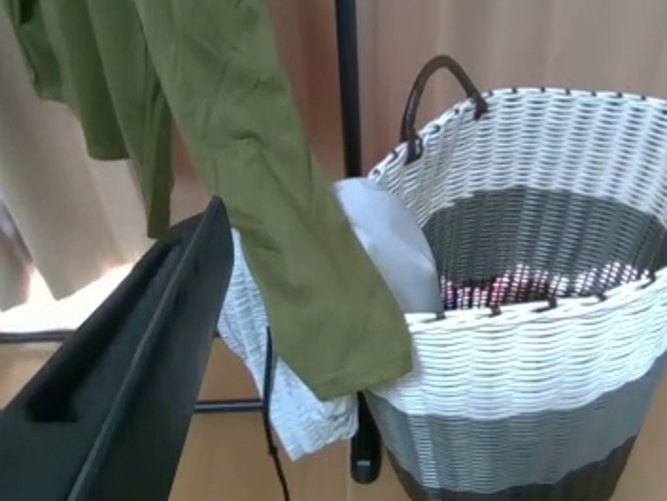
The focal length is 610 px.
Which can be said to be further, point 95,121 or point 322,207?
point 95,121

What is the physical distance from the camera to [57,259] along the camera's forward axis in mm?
1072

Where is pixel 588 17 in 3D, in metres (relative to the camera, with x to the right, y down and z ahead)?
(0.363, -0.333, 0.837)

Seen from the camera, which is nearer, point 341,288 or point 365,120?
point 341,288

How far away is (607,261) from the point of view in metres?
0.824

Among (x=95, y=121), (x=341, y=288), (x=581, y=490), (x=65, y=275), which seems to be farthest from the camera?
(x=65, y=275)

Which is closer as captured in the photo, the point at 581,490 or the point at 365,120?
the point at 581,490

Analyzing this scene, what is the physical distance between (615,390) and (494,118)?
39.5cm

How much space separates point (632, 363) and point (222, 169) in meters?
0.381

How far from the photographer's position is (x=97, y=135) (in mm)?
855

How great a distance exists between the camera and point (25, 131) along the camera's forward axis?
3.035ft

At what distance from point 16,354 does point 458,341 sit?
0.797 m

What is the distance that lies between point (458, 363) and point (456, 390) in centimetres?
3.8

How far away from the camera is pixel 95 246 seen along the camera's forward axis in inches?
42.59

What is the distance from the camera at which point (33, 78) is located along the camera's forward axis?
2.813 ft

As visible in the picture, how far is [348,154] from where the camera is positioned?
0.718m

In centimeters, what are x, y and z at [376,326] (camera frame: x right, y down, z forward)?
(3.3, 5.6, 45.7)

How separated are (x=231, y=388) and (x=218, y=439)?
8.2 centimetres

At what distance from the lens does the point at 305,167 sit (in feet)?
1.627

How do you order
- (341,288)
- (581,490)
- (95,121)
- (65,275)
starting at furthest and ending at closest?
(65,275) > (95,121) > (581,490) > (341,288)

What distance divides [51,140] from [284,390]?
631mm

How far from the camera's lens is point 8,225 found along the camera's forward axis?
41.05 inches

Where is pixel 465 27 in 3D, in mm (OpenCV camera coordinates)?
(184, -309, 836)
